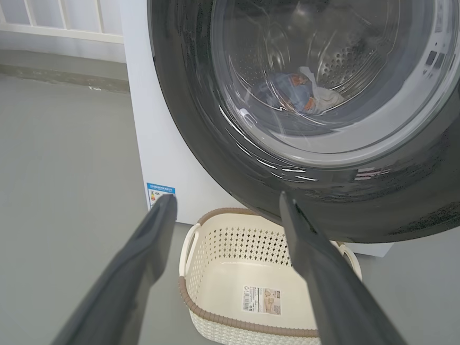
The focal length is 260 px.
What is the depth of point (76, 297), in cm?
47.7
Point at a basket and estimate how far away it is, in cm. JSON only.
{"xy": [240, 278], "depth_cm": 54.4}
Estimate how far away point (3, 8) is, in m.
1.154
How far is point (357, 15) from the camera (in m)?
0.383
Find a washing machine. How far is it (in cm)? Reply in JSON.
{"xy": [360, 89], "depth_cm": 43.4}
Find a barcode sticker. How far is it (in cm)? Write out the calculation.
Pixel: (261, 299)
Edges: (242, 298), (280, 302)
Span in pixels = sqrt((280 - 242)^2 + (302 - 298)^2) = 38 px
True span ≈ 7.4 cm
Distance = focal length * true span / span in pixels = 260 * 7.4 / 38 = 50.6 cm
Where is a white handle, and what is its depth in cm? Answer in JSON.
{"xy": [195, 227], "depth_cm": 46.7}
